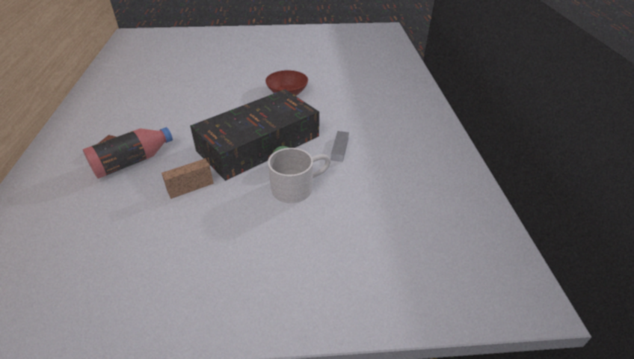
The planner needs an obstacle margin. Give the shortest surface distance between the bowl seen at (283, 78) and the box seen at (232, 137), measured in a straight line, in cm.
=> 4.5cm.
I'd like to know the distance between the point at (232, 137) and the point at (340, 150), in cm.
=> 21.0cm.
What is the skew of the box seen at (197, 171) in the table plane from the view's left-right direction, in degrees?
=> 31°.
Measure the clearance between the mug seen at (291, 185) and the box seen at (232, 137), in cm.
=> 5.6cm.
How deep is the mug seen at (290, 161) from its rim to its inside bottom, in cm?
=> 6.1cm.
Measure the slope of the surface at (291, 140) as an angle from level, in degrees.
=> 90°.
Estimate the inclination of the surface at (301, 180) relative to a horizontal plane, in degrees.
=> 89°.
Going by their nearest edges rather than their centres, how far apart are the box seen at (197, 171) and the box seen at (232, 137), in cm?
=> 1.7cm.
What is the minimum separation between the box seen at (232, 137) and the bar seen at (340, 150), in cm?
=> 3.8cm.
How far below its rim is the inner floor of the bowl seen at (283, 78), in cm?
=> 3.0cm.
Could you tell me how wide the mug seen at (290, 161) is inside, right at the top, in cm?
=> 7.2cm.
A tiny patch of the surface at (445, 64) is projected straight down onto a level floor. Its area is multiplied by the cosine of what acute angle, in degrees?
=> 90°.
